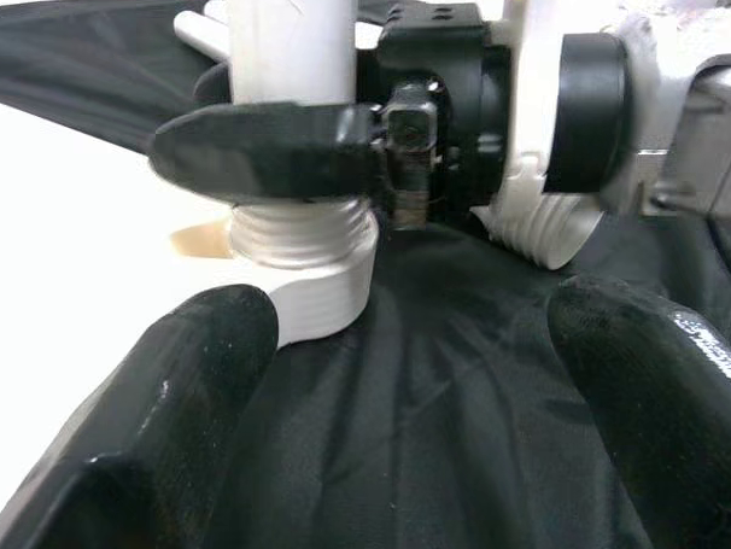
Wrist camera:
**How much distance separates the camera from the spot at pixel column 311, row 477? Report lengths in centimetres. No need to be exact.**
13 cm.

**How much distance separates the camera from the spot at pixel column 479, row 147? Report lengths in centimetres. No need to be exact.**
11 cm.

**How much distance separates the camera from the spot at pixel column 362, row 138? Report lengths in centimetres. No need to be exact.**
10 cm.

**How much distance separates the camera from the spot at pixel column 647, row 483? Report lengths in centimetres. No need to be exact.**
7 cm.

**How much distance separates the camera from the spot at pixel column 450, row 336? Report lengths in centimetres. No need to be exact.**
17 cm.

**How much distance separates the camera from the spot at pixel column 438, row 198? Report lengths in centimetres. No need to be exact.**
12 cm.

